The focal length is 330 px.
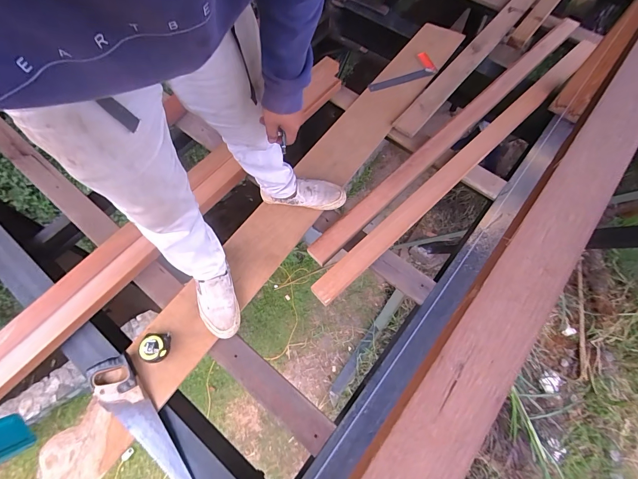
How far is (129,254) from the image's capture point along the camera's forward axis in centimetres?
101.7

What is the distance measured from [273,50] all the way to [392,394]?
85.0 centimetres

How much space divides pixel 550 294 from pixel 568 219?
10.1 cm

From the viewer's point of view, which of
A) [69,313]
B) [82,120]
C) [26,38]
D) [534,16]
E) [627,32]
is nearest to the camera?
[26,38]

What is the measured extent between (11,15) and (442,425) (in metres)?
0.44

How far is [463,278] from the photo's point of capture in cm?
100.4

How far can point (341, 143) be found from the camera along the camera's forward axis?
1240 millimetres

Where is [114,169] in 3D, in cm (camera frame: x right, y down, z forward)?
(-31.1, -10.7, 50.0)

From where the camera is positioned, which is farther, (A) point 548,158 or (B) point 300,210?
(A) point 548,158

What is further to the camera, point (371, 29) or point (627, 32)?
point (371, 29)

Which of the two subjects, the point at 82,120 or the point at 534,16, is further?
the point at 534,16

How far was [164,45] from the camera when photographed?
280 mm

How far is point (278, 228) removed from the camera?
1.07m

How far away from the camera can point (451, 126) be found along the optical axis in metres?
1.22

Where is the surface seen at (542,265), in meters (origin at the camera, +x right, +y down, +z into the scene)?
(0.245, 0.028, 0.355)

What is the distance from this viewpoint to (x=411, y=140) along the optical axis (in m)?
1.22

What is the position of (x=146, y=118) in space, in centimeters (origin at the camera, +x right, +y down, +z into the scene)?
(-27.0, -19.0, 51.2)

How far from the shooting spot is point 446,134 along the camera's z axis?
121.6cm

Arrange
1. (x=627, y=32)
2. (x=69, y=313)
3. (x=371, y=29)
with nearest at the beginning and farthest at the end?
(x=69, y=313) < (x=627, y=32) < (x=371, y=29)

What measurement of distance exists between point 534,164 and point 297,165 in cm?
92.4

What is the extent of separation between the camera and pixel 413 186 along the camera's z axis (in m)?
1.14

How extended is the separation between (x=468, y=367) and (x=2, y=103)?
1.479ft

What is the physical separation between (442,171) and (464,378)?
3.278 ft
